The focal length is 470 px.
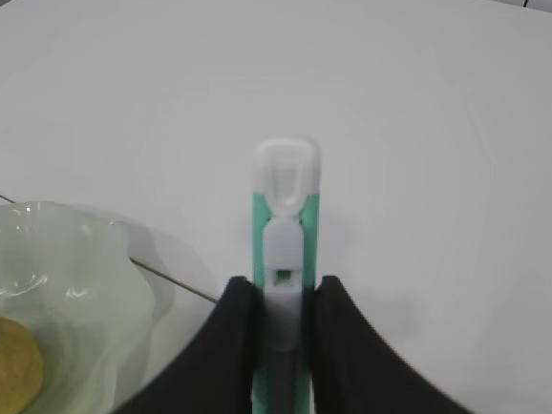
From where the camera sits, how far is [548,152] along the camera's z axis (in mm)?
444

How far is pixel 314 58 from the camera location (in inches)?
22.49

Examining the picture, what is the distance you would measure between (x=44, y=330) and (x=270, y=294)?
0.313 m

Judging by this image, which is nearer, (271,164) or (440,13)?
(271,164)

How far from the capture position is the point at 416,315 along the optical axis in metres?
0.349

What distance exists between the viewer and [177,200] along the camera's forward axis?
0.440 m

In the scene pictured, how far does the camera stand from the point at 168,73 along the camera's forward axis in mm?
574

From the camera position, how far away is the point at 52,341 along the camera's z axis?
1.160 feet

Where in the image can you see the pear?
(7, 367)

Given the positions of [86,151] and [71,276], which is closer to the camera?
[71,276]

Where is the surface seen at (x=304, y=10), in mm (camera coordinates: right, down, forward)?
(39, -275, 646)

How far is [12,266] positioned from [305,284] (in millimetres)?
344

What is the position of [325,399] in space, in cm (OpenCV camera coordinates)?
(1.0, 3.9, 9.6)

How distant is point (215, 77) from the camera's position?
1.844ft

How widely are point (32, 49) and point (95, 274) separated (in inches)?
16.46

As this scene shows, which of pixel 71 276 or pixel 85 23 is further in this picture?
pixel 85 23

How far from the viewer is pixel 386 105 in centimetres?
50.6

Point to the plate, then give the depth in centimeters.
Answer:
(69, 258), 37.4 centimeters
